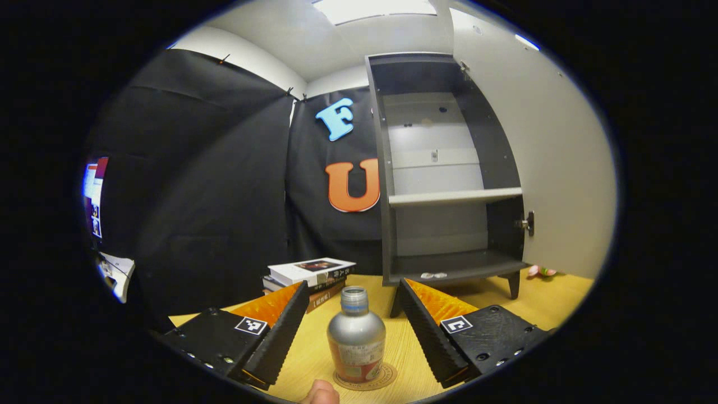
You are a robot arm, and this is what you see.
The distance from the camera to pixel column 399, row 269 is 42.0 centimeters.
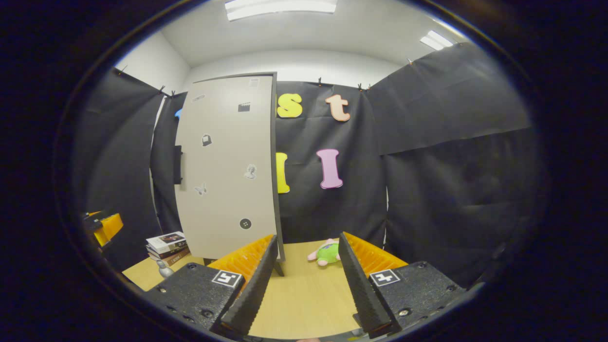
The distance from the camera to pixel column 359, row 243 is 11.7 centimeters.
